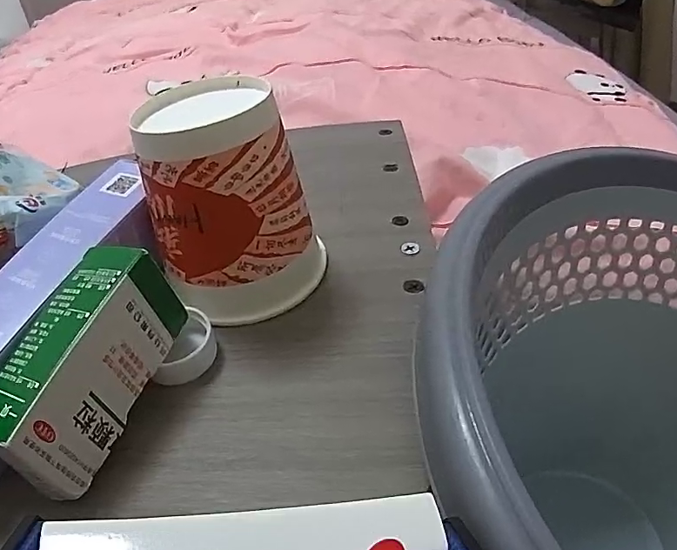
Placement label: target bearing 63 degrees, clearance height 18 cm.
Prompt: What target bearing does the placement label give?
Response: The label gives a target bearing of 63 degrees.

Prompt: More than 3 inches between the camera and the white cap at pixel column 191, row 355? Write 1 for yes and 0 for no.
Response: 1

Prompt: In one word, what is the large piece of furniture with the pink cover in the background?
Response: Bed

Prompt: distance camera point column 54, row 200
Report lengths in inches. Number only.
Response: 8.8

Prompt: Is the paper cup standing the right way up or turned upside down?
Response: The paper cup is turned upside down.

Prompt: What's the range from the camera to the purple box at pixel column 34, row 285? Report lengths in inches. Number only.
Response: 6.6

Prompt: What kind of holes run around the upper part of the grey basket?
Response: It has a band of honeycomb-like holes.

